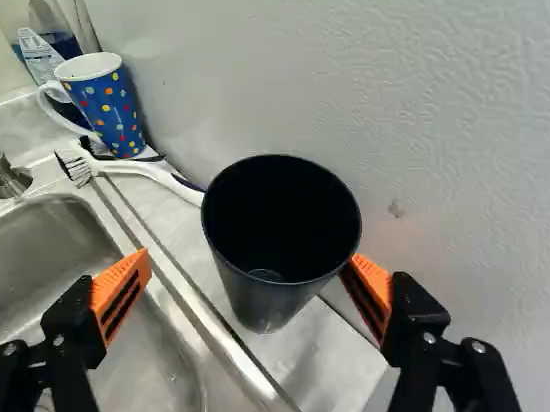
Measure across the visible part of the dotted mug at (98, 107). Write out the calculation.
True size ≈ 12.8 cm
Opposite edges: (52, 119), (134, 99)
Apparent size = √((134 - 52)² + (119 - 99)²) = 84 px
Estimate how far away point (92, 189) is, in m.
0.369
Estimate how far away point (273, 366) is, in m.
0.224
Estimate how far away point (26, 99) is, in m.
0.389
